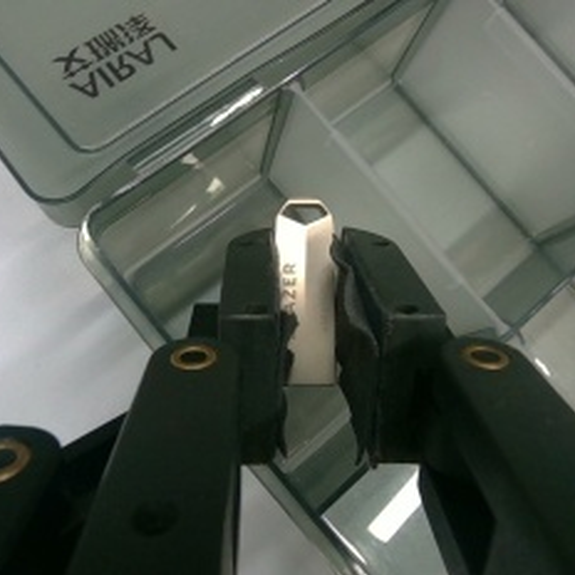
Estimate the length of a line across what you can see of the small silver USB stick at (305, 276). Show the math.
Actual size: about 3.3 cm
Edge pixels: (304, 199), (307, 382)
Size in pixels = sqrt((307 - 304)^2 + (382 - 199)^2) = 183 px
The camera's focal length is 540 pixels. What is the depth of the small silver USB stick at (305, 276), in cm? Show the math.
Depth = focal length * actual size / size in pixels = 540 * 3.3 / 183 = 9.7 cm
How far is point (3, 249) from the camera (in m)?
0.13
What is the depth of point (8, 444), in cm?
6.2
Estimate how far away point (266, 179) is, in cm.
14.0
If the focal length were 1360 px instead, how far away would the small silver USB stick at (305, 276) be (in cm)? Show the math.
Depth = focal length * actual size / size in pixels = 1360 * 3.3 / 183 = 24.5 cm
